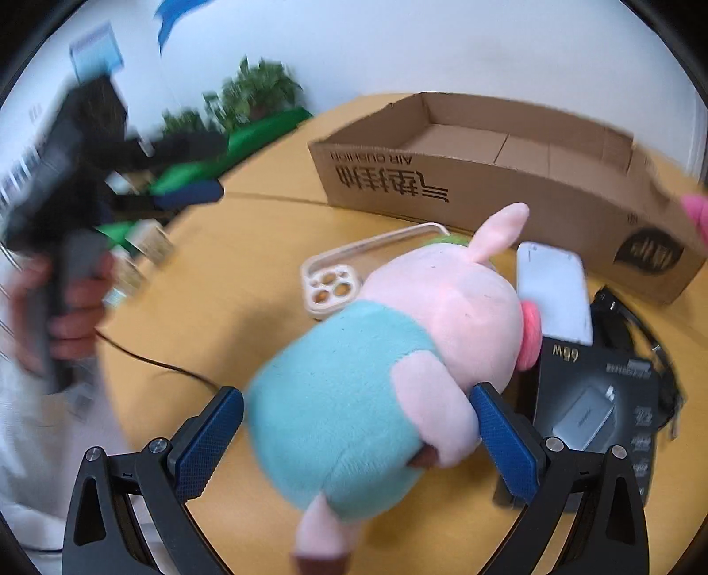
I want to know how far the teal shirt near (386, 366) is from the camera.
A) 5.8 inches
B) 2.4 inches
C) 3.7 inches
C
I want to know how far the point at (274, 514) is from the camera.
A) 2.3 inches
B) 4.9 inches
B
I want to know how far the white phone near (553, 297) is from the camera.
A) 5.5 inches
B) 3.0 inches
A
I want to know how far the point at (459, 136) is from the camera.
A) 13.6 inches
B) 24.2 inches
A
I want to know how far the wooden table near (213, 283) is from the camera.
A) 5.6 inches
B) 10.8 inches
B
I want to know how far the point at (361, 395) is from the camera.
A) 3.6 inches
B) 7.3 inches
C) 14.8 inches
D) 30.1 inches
A
